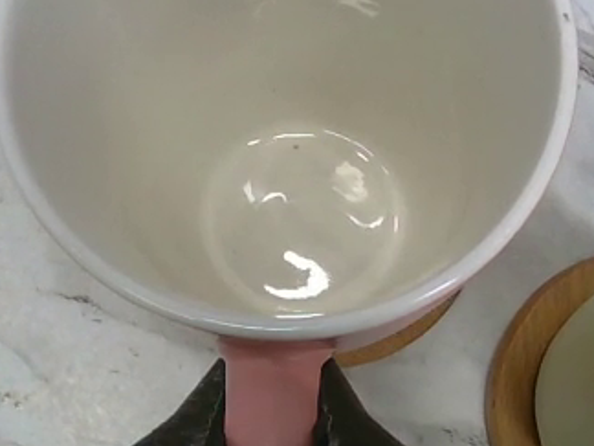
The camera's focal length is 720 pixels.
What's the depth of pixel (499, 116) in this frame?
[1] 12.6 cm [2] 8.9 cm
1
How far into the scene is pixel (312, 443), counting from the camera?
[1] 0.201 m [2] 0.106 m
2
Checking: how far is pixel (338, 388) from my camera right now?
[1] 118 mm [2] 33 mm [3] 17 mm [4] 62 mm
1
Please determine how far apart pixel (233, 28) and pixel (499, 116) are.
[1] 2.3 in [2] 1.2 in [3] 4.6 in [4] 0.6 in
1
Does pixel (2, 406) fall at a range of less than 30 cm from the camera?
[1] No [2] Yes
2
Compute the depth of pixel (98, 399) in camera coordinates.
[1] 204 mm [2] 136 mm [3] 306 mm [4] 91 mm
1
